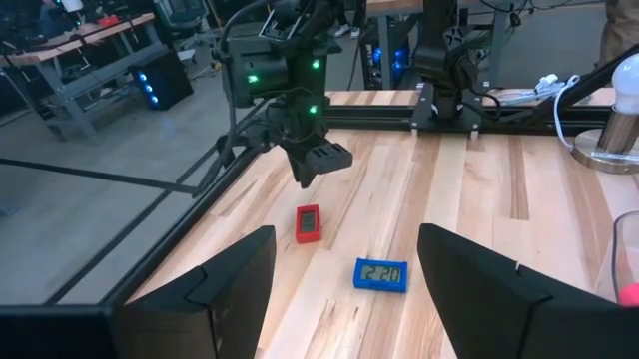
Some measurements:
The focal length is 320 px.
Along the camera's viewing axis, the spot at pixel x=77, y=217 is 2218 mm out.
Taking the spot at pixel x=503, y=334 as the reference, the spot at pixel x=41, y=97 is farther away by 3270 mm.
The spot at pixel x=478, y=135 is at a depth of 609 mm.
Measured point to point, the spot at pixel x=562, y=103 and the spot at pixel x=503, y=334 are 616 mm apart.
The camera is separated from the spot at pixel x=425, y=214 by 476 mm.
